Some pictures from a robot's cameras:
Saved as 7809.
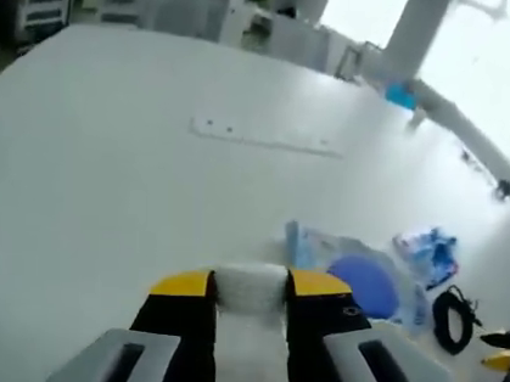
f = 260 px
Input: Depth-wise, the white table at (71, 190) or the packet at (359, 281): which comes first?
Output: white table
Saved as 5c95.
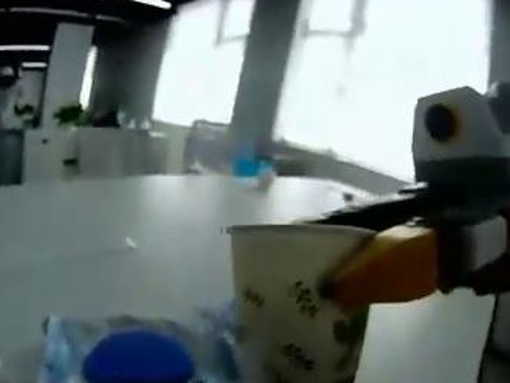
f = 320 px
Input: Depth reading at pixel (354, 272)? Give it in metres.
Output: 0.108
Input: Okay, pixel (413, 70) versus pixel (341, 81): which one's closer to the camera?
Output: pixel (413, 70)
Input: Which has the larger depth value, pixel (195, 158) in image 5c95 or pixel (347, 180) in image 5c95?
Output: pixel (347, 180) in image 5c95
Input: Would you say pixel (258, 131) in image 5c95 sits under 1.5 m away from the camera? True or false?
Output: False.
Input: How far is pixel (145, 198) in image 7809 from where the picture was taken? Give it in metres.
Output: 0.264
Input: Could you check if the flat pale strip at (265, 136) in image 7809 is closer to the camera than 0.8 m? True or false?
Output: True.
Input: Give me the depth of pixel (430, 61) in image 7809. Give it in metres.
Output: 1.973
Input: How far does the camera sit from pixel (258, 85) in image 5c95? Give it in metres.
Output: 3.065
